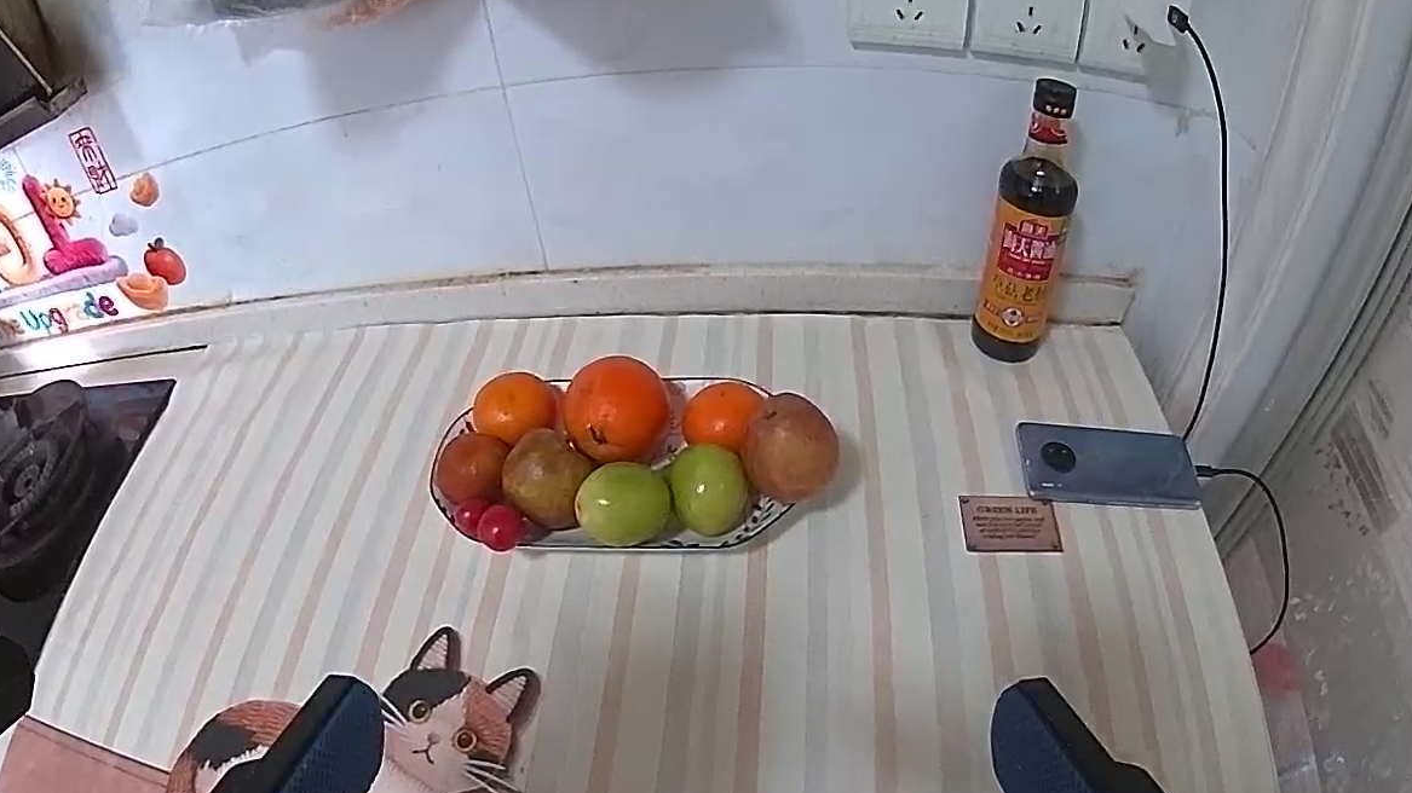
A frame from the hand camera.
[request] In the camera view, does sliding the green fruit near (626, 497) away from the phone mean moving it left or right?
[reply] Left
[request] Horizontally in the camera view, the space between the green fruit near (626, 497) and the small brown card near (1023, 525) lies on which side of the green fruit near (626, 497), right or left?
[reply] Right
